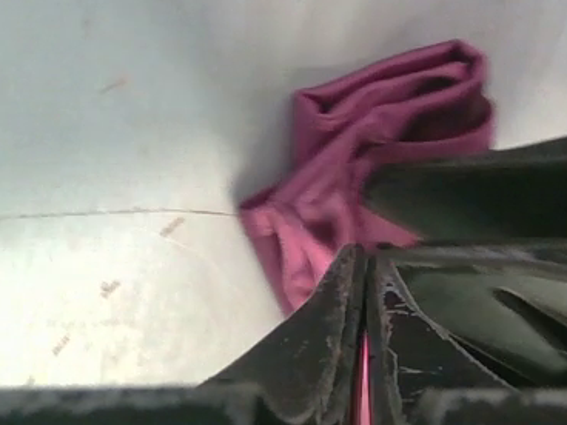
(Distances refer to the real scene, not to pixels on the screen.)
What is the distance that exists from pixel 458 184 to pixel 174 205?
71 millimetres

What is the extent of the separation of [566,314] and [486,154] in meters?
0.047

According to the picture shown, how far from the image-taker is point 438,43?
0.183 m

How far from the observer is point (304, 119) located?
0.167 metres

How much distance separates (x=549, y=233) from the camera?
0.168 metres

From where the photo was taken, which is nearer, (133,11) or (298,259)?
(133,11)

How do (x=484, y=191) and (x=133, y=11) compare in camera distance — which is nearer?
(x=133, y=11)

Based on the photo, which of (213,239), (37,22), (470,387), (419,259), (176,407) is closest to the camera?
(176,407)

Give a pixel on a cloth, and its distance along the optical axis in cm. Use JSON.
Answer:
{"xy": [393, 111], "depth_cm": 17.3}

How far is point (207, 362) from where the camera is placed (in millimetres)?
186

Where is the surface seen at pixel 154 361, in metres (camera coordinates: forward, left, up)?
(0.173, 0.031, -0.037)

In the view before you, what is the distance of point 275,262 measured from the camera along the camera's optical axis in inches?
6.96

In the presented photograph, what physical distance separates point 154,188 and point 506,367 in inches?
3.82

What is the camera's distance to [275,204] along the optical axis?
163 millimetres

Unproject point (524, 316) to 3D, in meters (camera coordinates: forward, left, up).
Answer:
(0.153, -0.058, -0.025)

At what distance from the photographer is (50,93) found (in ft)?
0.424

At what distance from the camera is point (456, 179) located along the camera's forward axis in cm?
16.8
